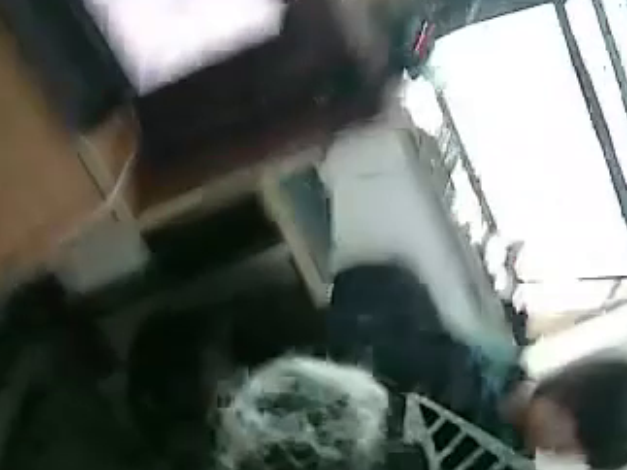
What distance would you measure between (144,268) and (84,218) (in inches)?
27.36

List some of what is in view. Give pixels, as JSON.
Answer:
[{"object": "pouch", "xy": [307, 408]}]

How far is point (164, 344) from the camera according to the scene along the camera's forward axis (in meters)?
1.701

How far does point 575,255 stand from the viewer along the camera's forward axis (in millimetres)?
1962

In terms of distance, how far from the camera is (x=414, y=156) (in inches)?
67.31

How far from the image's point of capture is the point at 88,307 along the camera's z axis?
5.748 ft

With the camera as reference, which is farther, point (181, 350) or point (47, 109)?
point (181, 350)

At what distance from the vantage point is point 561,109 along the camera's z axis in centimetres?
185.6

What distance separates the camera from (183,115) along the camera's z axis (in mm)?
1167

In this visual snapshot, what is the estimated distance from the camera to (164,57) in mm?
1141

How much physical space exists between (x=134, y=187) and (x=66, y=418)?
31.20 inches

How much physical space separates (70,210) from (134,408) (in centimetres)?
79.5

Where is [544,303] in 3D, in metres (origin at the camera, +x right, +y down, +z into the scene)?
(0.537, 0.160, 1.990)

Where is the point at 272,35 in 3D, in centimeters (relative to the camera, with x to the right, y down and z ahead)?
(-4.9, -24.8, 112.8)

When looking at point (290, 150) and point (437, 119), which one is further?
point (437, 119)

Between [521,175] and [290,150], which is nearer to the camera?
[290,150]

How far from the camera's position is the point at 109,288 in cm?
172.7

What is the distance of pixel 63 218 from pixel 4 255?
78 millimetres
